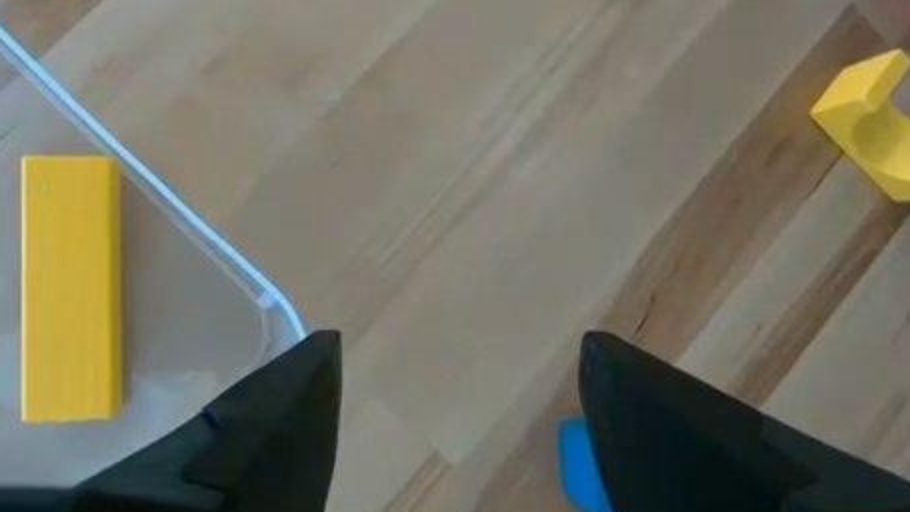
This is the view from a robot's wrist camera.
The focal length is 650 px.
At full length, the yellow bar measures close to 9.0 centimetres.
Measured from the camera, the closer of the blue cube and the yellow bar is the yellow bar.
